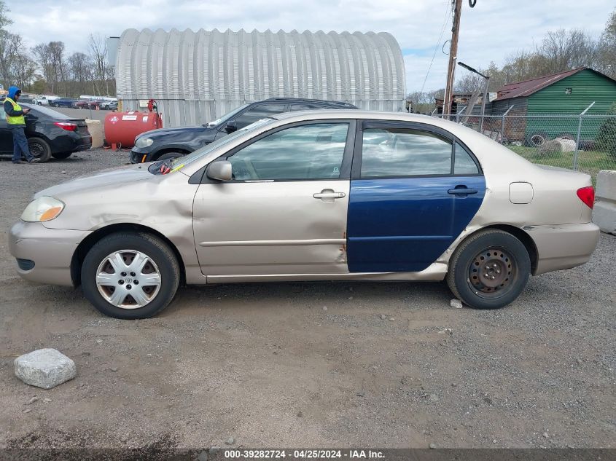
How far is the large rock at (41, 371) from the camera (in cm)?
318.0
